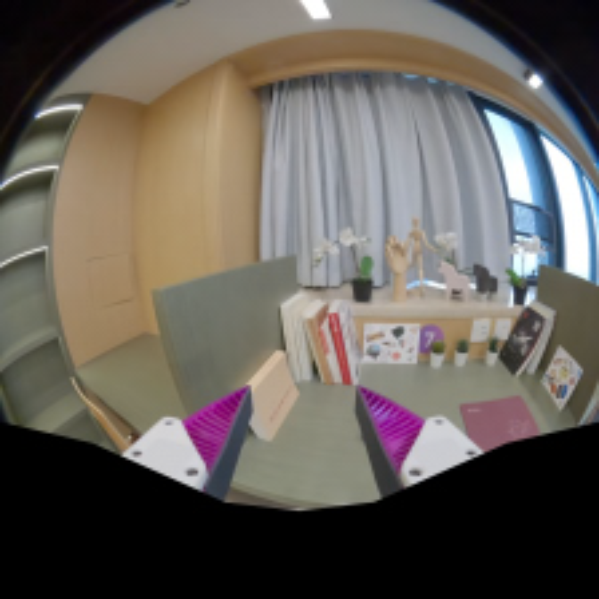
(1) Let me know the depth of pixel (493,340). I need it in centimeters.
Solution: 64.0 centimeters
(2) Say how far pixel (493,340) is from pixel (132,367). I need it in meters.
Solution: 1.544 meters
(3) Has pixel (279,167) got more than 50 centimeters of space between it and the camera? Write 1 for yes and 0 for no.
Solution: 1
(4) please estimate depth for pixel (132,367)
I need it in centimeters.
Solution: 85.3 centimeters
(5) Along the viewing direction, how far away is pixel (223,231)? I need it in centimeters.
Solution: 94.1 centimeters
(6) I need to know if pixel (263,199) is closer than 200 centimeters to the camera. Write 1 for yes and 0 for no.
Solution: 1
